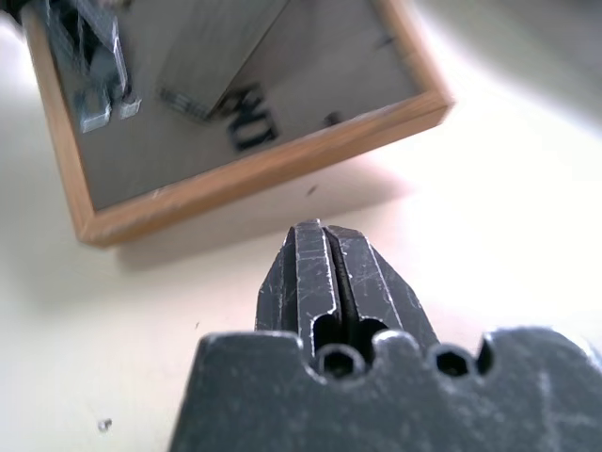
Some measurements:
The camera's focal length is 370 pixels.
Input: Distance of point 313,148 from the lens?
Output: Approximately 5.7 in.
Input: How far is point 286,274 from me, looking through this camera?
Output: Point 286,274 sits about 2.9 in away.
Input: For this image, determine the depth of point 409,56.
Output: About 5.8 in.
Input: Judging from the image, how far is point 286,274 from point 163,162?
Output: Straight line: 4.0 in.
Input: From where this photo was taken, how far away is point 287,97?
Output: Its depth is about 6.0 in.
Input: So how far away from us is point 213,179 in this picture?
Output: Estimated at 5.9 in.
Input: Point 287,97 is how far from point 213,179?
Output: Roughly 1.8 in.
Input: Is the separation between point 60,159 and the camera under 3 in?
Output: nope
